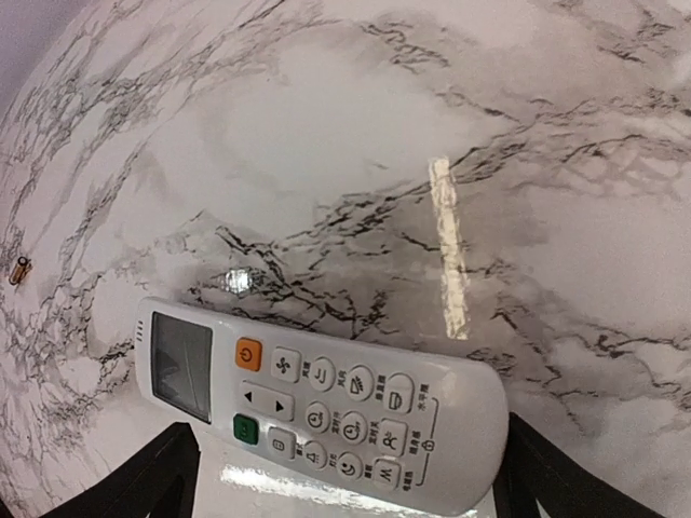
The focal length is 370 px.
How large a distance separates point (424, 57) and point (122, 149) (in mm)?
183

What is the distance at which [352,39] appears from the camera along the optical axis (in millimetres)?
133

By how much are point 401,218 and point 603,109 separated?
77mm

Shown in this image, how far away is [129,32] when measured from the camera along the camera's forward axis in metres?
0.23

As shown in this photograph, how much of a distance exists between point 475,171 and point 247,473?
0.471ft

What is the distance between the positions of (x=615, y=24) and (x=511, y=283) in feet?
0.33

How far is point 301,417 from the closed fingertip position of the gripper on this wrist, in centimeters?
1.4

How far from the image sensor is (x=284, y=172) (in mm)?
139

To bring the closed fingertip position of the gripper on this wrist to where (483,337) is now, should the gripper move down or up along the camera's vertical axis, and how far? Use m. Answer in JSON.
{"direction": "up", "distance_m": 0.027}

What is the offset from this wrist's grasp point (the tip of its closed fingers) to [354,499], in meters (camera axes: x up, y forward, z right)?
(-0.035, 0.019, 0.004)

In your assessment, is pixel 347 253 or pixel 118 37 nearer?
pixel 347 253

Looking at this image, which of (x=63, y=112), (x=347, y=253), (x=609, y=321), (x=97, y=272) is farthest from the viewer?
(x=63, y=112)

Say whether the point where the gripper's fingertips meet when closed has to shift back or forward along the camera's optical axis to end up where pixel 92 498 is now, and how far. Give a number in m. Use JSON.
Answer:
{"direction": "back", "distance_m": 0.041}

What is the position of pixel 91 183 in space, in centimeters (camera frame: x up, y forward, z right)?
(5.0, 21.4, -16.9)

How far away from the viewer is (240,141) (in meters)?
0.15

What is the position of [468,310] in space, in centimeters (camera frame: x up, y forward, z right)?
(-1.6, 10.5, 3.9)

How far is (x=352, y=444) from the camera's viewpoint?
89mm

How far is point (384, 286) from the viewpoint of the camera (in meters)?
0.12

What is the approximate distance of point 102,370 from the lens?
7.41 inches

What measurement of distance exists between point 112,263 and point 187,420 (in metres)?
0.12

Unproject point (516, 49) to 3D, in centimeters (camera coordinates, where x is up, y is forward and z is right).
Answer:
(7.1, 10.3, 6.1)

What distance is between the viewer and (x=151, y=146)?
0.601 feet

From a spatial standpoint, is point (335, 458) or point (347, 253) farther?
point (347, 253)

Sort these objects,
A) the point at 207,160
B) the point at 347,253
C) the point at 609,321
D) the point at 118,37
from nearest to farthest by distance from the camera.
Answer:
the point at 609,321, the point at 347,253, the point at 207,160, the point at 118,37

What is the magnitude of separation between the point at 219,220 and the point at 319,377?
8.6 cm

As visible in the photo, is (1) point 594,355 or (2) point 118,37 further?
(2) point 118,37

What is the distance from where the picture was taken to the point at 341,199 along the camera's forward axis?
0.13 m
